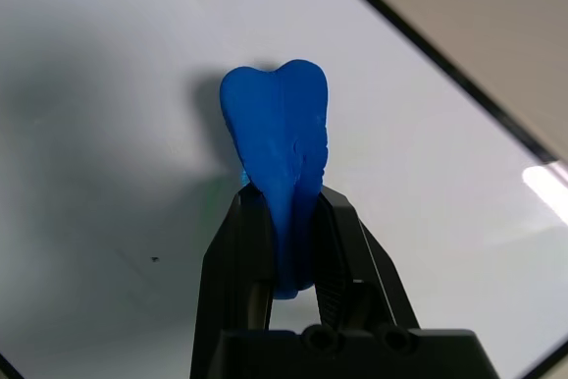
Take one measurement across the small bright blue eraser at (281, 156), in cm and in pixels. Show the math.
True span ≈ 6.8 cm
Edges: (271, 71), (299, 290)
Apparent span = sqrt((299 - 271)^2 + (290 - 71)^2) = 221 px
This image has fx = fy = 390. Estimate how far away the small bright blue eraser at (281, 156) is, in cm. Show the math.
Distance from the camera = focal length * true span / apparent span = 390 * 6.8 / 221 = 12.0 cm
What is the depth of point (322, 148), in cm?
12.0
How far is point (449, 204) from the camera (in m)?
0.174
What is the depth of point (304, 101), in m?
0.120
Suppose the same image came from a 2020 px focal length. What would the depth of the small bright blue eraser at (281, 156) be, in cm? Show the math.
Distance from the camera = focal length * true span / apparent span = 2020 * 6.8 / 221 = 62.2 cm
